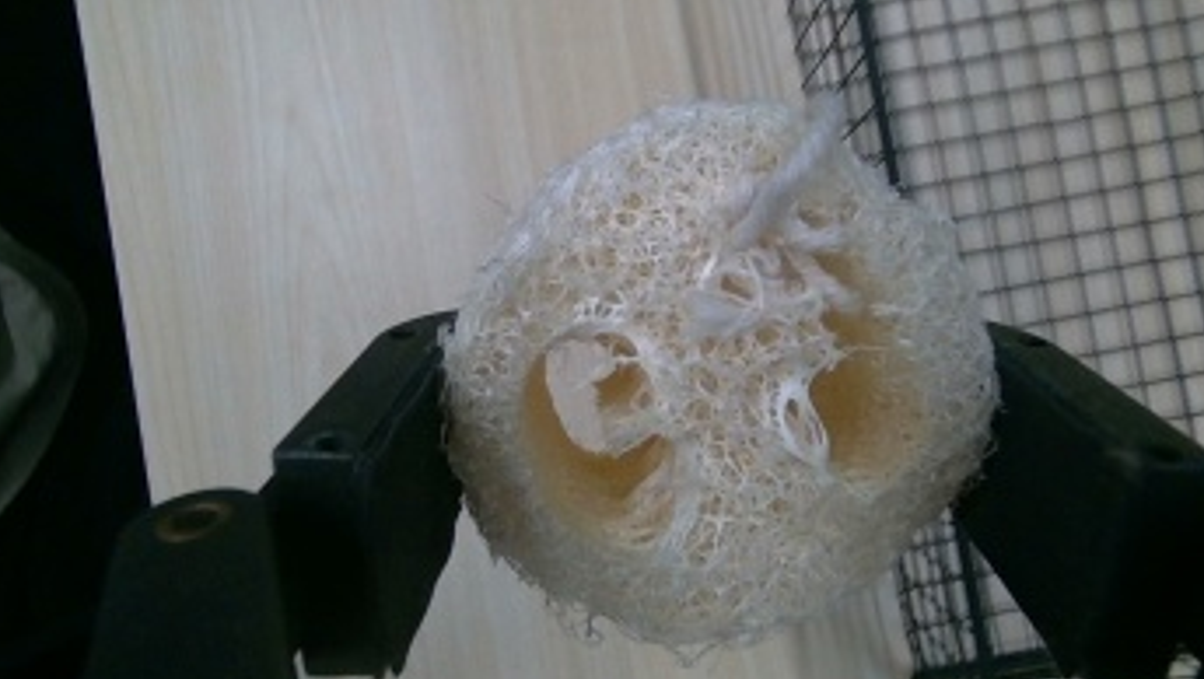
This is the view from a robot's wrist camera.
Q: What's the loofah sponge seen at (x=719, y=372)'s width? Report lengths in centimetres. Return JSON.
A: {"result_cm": 5.2}
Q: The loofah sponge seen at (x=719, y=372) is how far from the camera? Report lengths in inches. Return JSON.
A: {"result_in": 2.7}
